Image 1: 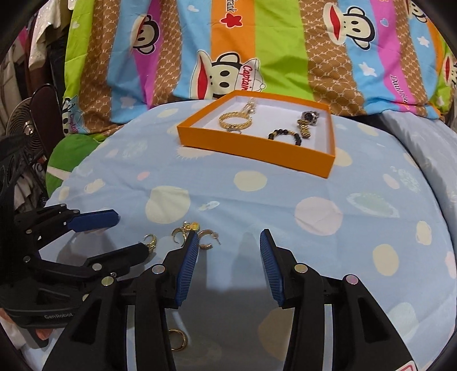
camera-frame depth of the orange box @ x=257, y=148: 7.9 inches
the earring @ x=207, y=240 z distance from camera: 5.7 inches
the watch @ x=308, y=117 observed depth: 10.8 inches
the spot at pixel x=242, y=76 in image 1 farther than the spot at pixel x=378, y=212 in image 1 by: 11.1 inches
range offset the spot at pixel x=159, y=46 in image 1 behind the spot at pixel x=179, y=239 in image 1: 12.0 inches
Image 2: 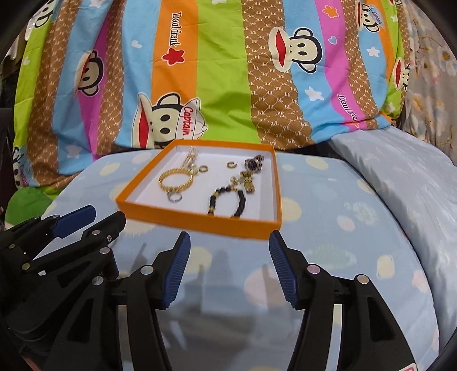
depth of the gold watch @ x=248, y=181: 10.6 inches
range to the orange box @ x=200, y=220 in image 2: 7.5 inches
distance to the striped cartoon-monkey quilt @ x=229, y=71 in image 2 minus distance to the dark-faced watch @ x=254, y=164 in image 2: 4.5 inches
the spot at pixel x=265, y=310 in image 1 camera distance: 3.9 inches
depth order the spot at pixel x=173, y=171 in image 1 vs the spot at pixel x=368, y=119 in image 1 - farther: The spot at pixel x=368, y=119 in image 1
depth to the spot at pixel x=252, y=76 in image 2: 16.7 inches
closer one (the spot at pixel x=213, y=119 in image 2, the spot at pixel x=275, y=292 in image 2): The spot at pixel x=275, y=292 in image 2
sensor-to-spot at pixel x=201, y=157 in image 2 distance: 13.7 inches
